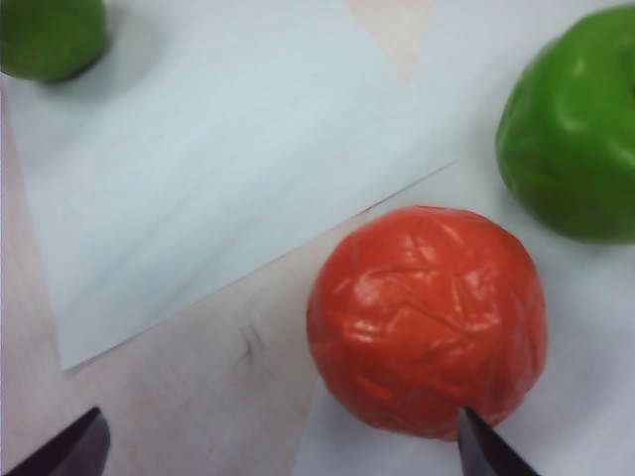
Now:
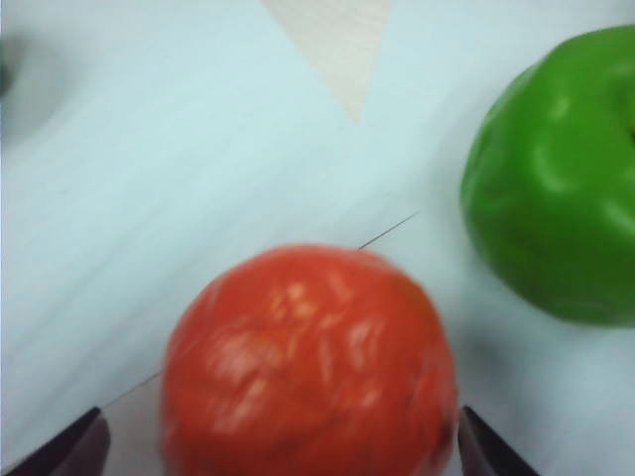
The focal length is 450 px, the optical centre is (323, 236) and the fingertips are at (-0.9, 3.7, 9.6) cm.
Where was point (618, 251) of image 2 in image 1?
[621, 177]
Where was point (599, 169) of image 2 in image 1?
[608, 113]
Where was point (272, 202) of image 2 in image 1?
[337, 148]
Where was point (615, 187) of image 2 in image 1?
[620, 128]
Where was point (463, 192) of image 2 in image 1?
[498, 138]
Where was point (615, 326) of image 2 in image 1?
[618, 243]
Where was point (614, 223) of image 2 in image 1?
[618, 155]
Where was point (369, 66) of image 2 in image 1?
[421, 38]
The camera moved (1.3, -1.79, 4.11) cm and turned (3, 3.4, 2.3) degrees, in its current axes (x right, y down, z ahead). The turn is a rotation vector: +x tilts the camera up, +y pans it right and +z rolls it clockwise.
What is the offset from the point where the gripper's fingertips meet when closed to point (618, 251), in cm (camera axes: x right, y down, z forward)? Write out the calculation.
Same point in image 1: (621, 177)
Lens distortion: small
With the camera's turn undone = (621, 177) rotated by (-3, -3.4, -2.3) degrees = (580, 192)
Parallax in y = 192 - 251 = -59 px
Pixels from centre = 192 - 236 = -44 px
Depth = (focal length × move down - pixels from centre × move ahead) / parallax = (450 × (-1.79) - (-44) × 4.11) / (-59) = (-805.5 - (-180.84)) / (-59) = -624.66 / (-59) = 10.6 cm
Right of the camera = (x - centre x) × depth / focal length = (618 - 323) × 10.6 / 450 = 6.9 cm
Down from the camera = (y - centre y) × depth / focal length = (251 - 236) × 10.6 / 450 = 0.4 cm
From the fingertips = (right, down, depth) - fingertips = (6.9, 0.4, 10.6) - (-0.9, 3.7, 9.6) = (7.8, -3.3, 1.0) cm
Between the fingers? no
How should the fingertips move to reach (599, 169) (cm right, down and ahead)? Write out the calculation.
Same point in image 1: (608, 113)
Lens distortion: small
With the camera's turn undone = (608, 113) rotated by (-3, -3.4, -2.3) degrees = (564, 131)
Parallax in y = 131 - 169 = -38 px
Pixels from centre = 131 - 236 = -105 px
Depth = (focal length × move down - pixels from centre × move ahead) / parallax = (450 × (-1.79) - (-105) × 4.11) / (-38) = (-805.5 - (-431.55)) / (-38) = -373.95 / (-38) = 9.8 cm
Right of the camera = (x - centre x) × depth / focal length = (599 - 323) × 9.8 / 450 = 6.0 cm
Down from the camera = (y - centre y) × depth / focal length = (169 - 236) × 9.8 / 450 = -1.5 cm
From the fingertips = (right, down, depth) - fingertips = (6.0, -1.5, 9.8) - (-0.9, 3.7, 9.6) = (6.9, -5.2, 0.2) cm
Between the fingers? no
